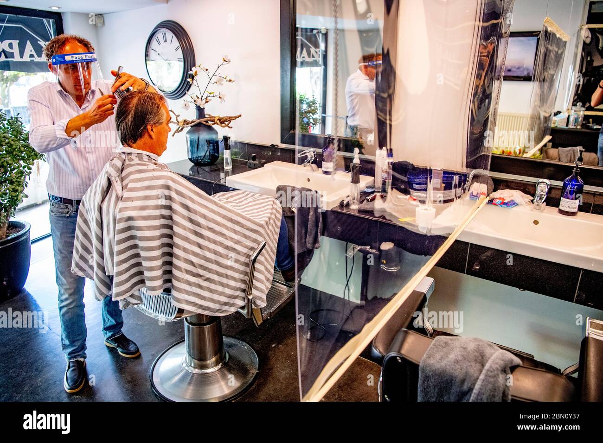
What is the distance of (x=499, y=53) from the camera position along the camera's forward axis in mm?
1862

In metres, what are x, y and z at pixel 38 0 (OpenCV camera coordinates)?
(-2.20, -1.85, 3.29)

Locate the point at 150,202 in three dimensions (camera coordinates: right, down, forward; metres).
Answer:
(-0.56, -0.07, 1.45)

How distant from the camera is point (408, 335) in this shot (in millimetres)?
1085

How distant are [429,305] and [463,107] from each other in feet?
4.06

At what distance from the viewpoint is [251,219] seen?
1655 mm

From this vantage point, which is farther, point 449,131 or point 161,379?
point 161,379

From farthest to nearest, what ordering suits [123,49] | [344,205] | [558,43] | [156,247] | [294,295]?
1. [123,49]
2. [294,295]
3. [558,43]
4. [156,247]
5. [344,205]

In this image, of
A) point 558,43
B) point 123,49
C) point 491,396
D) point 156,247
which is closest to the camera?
point 491,396

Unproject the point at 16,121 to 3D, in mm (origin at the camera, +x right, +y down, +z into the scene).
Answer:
(-1945, -687, 2686)

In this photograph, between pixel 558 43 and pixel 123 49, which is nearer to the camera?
pixel 558 43

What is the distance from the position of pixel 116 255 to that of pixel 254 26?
6.93ft

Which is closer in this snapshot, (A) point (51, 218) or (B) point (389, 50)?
(B) point (389, 50)

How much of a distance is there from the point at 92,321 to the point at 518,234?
2.64 meters

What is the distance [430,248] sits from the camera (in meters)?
1.47

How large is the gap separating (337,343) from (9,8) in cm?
428

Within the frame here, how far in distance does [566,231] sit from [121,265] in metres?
2.02

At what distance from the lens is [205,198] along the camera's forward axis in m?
1.54

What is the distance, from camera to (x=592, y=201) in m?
1.91

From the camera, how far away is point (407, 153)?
4.67ft

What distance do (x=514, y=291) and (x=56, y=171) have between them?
2379mm

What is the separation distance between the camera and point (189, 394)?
1.94m
